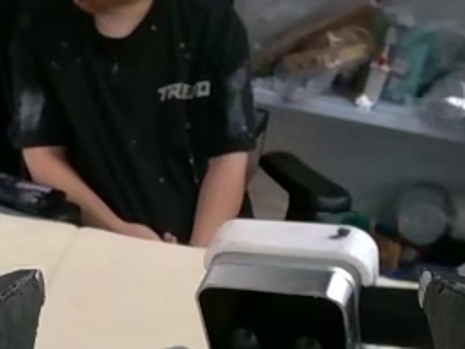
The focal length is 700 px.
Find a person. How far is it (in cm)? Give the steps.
Location: (122, 64)
Edges: (13, 38), (246, 38)
Span in the image = 246 - 13 = 233 px
Actual span: about 38.7 cm
Distance = focal length * actual span / span in the image = 700 * 38.7 / 233 = 116.3 cm
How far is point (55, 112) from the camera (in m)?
1.16
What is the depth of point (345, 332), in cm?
17.5
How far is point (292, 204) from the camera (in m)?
1.27
